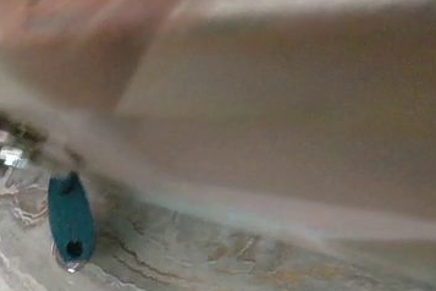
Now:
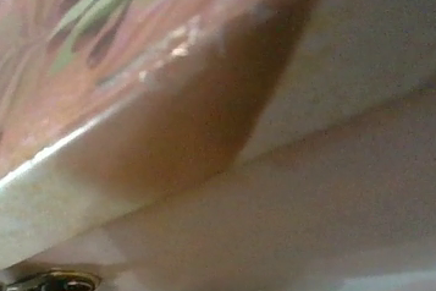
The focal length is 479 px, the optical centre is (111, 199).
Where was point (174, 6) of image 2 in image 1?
moved
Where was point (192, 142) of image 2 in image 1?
moved
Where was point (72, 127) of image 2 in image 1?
moved
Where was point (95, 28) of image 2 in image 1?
moved
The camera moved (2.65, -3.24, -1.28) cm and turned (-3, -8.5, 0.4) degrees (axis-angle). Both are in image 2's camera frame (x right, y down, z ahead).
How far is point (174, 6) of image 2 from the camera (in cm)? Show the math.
Match in image 1: it moved, so can't triangulate
Depth ≈ 4.0 cm
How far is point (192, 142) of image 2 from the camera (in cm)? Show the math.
Match in image 1: it moved, so can't triangulate
Depth ≈ 4.7 cm
